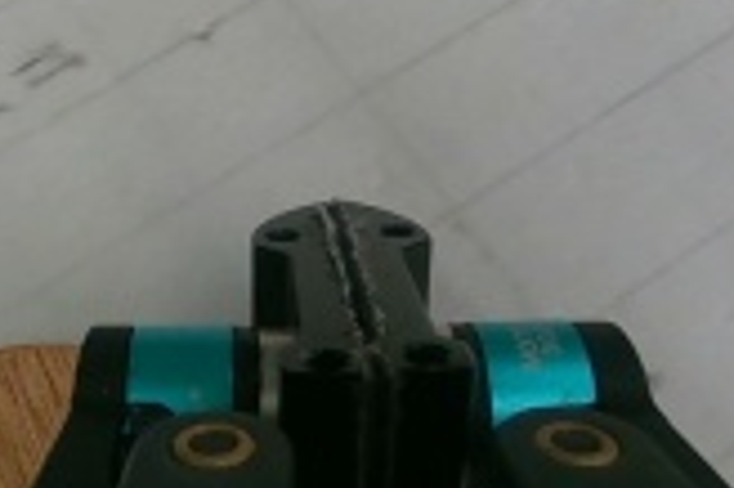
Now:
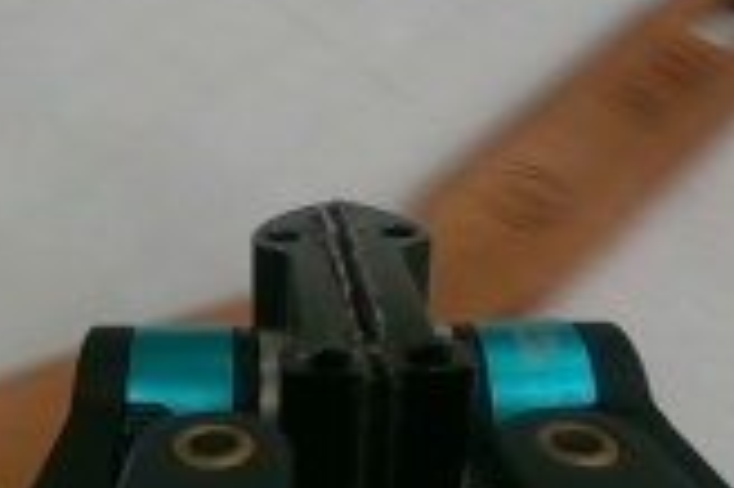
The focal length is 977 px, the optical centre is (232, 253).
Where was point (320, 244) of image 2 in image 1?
on the gripper
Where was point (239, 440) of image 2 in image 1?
on the gripper
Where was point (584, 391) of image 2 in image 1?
on the gripper
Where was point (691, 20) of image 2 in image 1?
out of view
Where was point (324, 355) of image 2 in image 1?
on the gripper
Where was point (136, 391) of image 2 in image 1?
on the gripper
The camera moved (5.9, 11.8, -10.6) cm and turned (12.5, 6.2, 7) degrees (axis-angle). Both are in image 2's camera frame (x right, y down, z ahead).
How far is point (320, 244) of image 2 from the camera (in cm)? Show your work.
Match in image 1: it moves with the camera, so can't triangulate
Depth by eye ~ 8.8 cm
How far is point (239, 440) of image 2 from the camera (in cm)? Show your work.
Match in image 1: it moves with the camera, so can't triangulate
Depth by eye ~ 6.5 cm
